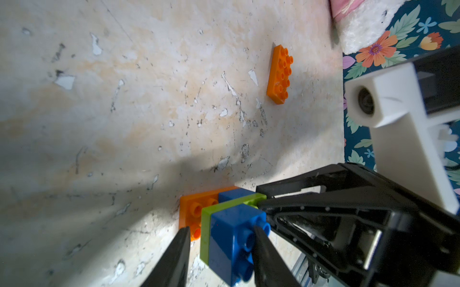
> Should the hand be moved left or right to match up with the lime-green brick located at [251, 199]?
right
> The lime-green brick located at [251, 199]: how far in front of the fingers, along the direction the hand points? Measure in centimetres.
2.8
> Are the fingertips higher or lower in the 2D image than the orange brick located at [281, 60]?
lower
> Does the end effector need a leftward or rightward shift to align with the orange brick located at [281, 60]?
right
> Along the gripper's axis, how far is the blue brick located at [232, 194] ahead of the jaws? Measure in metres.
0.034
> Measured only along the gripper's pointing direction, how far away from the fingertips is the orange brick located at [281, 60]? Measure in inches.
5.8
